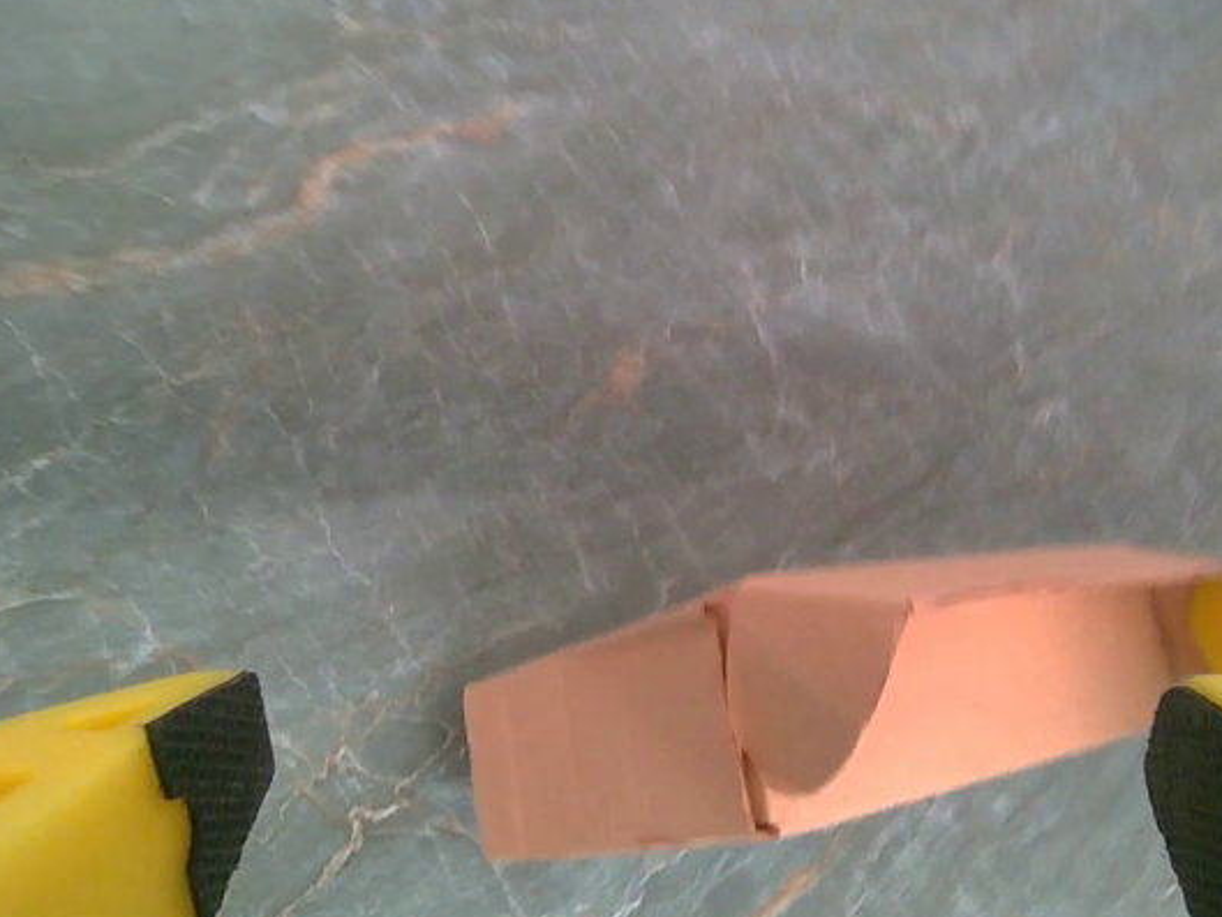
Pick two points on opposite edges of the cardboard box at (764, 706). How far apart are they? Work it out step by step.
Physical span ≈ 18.3 cm
Opposite edges: (473, 748), (1193, 645)
Span in the image = sqrt((1193 - 473)^2 + (748 - 645)^2) = 727 px
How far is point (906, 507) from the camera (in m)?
0.347
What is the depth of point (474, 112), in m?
0.319
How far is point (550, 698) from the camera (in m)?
0.196
